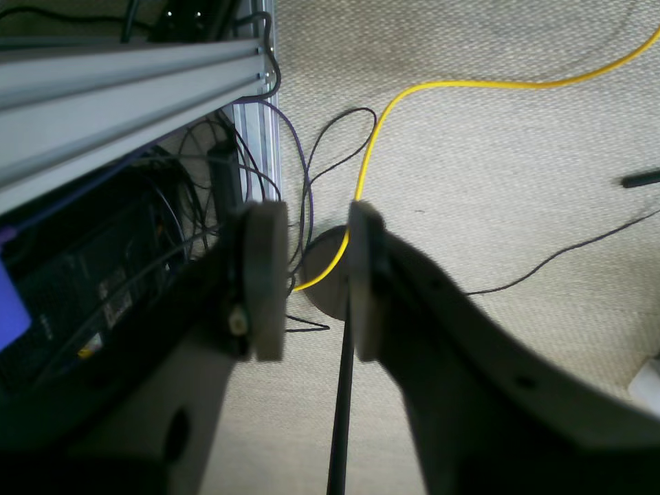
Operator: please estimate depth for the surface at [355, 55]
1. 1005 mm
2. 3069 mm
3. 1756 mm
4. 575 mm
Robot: 4
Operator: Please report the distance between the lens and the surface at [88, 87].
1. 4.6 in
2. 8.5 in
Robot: 2
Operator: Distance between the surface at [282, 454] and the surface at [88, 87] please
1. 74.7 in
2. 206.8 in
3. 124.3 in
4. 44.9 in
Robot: 4
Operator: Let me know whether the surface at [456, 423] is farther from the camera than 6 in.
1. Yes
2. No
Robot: 2
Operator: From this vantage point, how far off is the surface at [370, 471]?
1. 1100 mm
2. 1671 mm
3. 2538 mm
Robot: 1
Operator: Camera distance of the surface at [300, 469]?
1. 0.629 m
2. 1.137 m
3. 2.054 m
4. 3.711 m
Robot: 2
